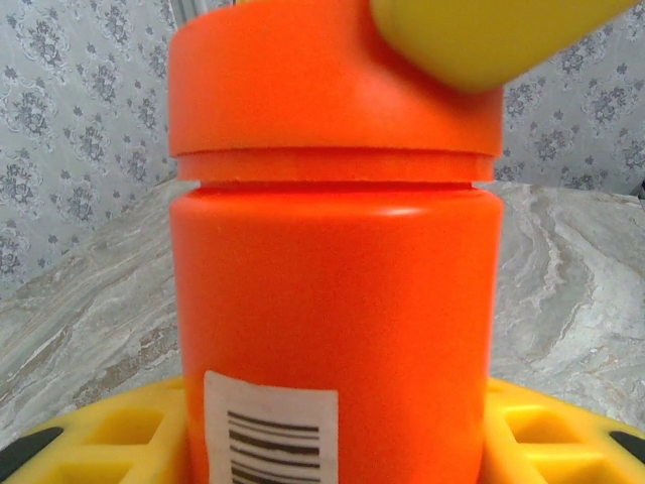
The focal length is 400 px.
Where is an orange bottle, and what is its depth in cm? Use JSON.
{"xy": [337, 234], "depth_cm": 4.2}
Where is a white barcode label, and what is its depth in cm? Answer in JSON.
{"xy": [269, 434], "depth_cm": 5.0}
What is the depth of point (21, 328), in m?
0.418
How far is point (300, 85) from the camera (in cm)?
4.1
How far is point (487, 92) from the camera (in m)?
0.048
